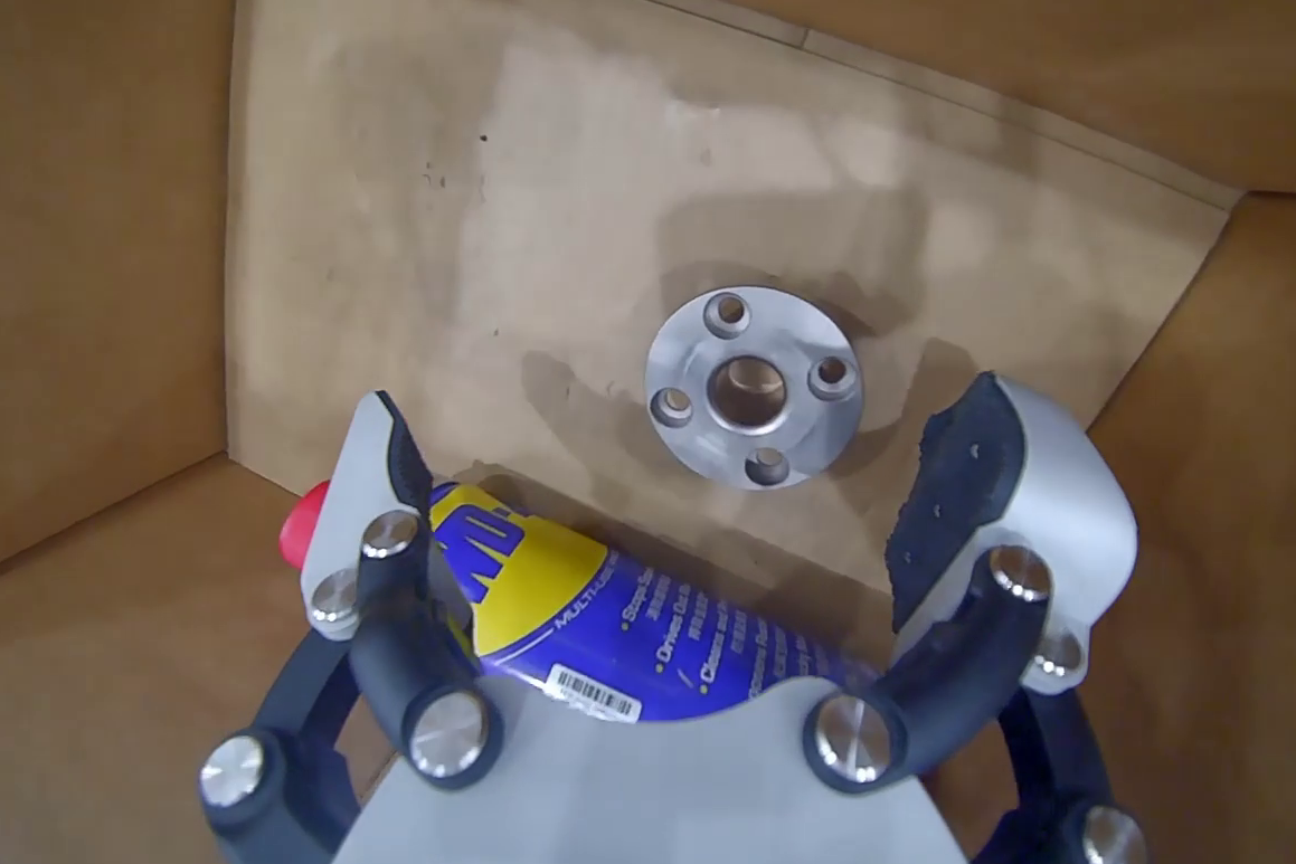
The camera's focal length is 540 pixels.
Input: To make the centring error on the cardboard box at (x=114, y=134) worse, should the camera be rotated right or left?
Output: right
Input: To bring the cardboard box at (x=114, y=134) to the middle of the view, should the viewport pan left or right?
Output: left
